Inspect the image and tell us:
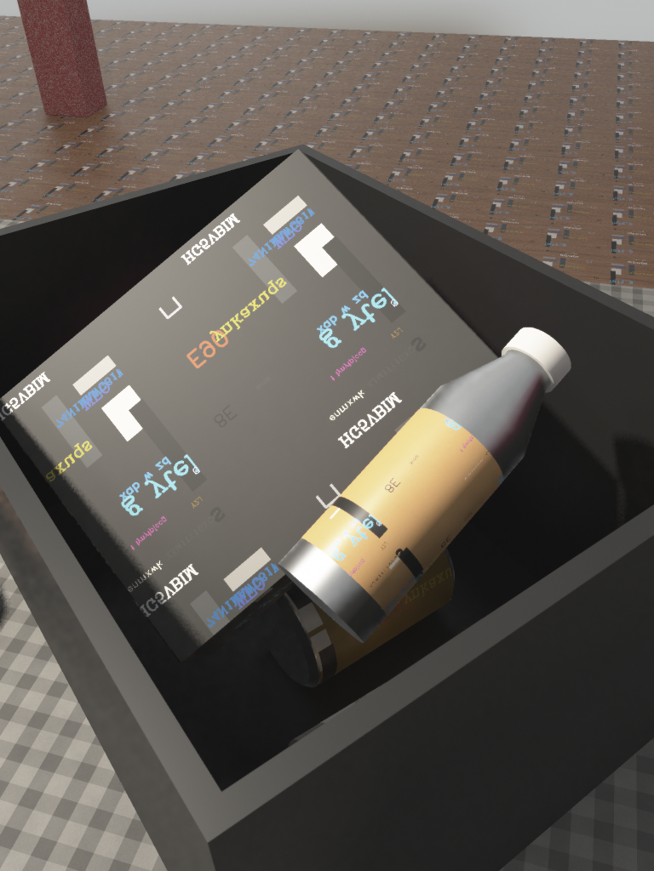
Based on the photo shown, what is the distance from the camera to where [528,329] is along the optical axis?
371mm

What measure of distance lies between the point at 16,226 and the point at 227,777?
35.1 centimetres

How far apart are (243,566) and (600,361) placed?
0.214m

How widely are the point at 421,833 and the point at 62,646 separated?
19.6 cm

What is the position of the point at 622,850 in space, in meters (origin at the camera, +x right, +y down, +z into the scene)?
(0.152, 0.213, 0.411)

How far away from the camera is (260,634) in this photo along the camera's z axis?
1.697 feet

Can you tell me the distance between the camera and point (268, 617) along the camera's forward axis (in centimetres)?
47.4

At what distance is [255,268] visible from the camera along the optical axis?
0.422m

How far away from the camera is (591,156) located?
2868mm

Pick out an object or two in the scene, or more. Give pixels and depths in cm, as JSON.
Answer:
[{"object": "bottle", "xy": [425, 486], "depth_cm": 33.4}]

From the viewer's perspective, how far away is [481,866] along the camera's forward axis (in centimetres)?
38.0

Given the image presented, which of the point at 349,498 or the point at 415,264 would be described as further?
the point at 415,264

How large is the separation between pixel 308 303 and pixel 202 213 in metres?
0.186

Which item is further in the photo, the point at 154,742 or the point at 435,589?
the point at 435,589

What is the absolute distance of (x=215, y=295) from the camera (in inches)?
16.62

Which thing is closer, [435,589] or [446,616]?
[435,589]

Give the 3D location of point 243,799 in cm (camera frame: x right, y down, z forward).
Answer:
(-2.2, 9.8, 21.4)

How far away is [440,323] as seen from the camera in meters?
0.403
